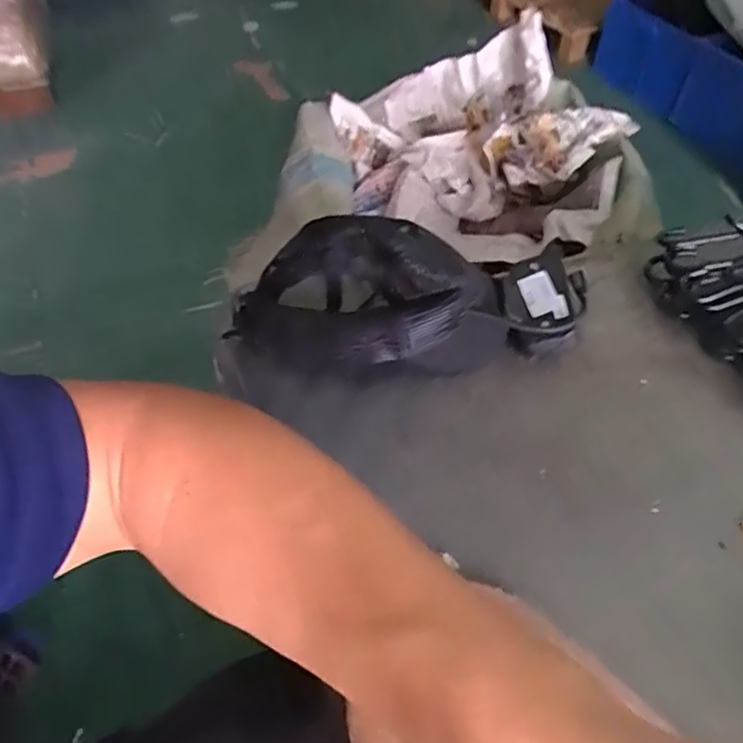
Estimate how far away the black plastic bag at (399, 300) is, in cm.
50.9
